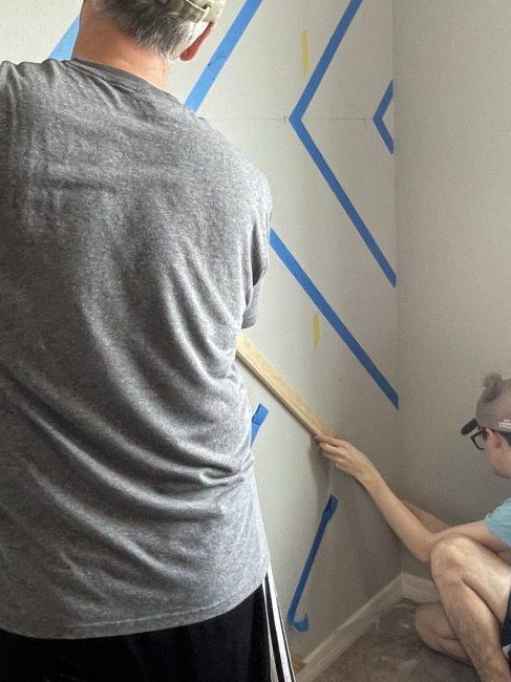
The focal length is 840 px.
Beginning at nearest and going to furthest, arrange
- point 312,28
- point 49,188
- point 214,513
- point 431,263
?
point 49,188 → point 214,513 → point 312,28 → point 431,263

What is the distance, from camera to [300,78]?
2.14 m

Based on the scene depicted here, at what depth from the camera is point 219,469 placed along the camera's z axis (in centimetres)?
115

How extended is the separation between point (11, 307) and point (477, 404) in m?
1.70

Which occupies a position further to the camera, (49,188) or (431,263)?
(431,263)

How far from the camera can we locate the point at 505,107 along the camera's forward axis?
232cm

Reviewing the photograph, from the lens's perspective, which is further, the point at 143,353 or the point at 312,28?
the point at 312,28

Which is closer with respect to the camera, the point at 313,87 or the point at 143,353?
the point at 143,353

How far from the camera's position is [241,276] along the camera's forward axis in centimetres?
112

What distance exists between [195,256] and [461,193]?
160cm

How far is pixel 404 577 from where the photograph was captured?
2.82m

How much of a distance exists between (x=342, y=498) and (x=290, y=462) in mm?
307

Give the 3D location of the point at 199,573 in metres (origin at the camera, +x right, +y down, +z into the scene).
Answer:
(-0.07, 0.31, 1.10)

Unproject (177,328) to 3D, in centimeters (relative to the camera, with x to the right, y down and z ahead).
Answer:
(-10, -1, 103)

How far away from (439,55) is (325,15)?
1.30ft

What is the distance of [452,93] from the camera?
240cm

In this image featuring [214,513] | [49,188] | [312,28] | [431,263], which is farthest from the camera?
[431,263]

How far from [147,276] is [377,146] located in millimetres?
1626

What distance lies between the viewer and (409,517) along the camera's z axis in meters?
2.42

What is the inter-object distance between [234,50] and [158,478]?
1.20m

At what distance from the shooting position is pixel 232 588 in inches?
45.3

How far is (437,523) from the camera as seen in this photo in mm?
2589

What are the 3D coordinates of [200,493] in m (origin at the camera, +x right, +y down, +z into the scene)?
(-0.07, 0.20, 1.12)
